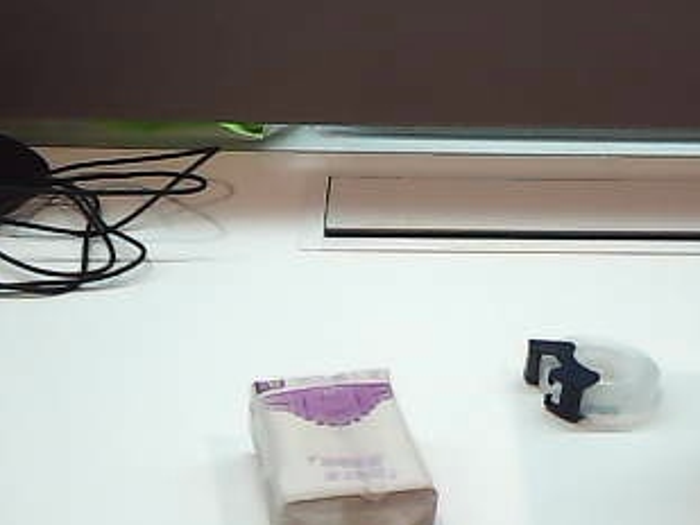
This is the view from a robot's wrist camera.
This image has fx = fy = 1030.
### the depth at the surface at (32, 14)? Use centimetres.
Close to 66.4 centimetres.

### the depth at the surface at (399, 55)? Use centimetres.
Close to 65.8 centimetres.

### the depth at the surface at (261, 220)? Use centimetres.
Close to 59.2 centimetres.

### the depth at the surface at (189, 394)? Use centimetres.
Close to 42.9 centimetres.

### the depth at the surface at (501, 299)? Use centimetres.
Close to 50.3 centimetres.

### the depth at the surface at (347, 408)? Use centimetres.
Close to 36.4 centimetres.

